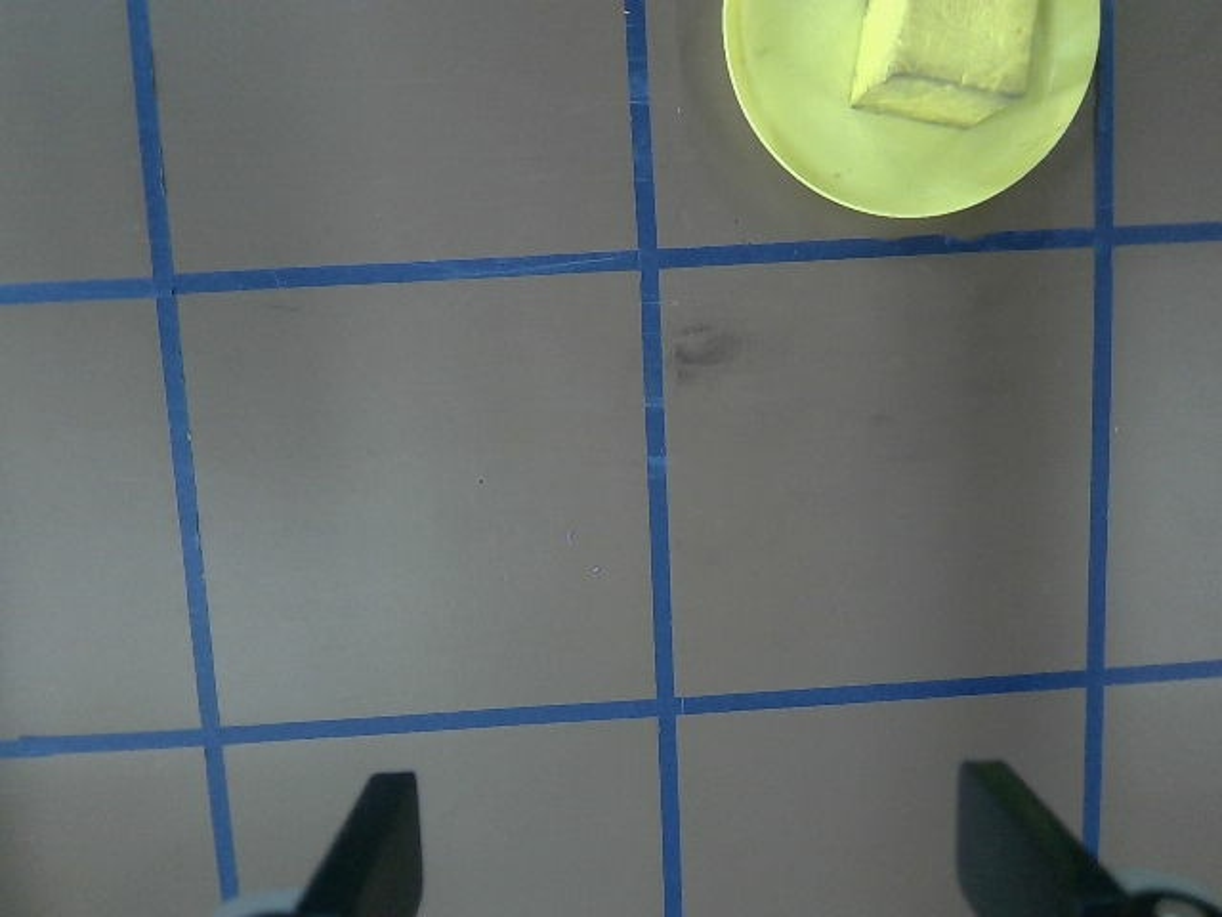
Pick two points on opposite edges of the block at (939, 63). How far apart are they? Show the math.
Actual size ≈ 7.6 cm
Edge pixels: (858, 63), (1030, 63)
Apparent size = 1030 - 858 = 172 px
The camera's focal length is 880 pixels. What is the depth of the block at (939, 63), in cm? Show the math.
Depth = focal length × actual size / apparent size = 880 × 7.6 / 172 = 38.9 cm
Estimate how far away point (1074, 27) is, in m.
0.428
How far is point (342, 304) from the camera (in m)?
0.447
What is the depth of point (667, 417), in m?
0.461
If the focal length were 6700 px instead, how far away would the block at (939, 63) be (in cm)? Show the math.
Depth = focal length × actual size / apparent size = 6700 × 7.6 / 172 = 296.0 cm
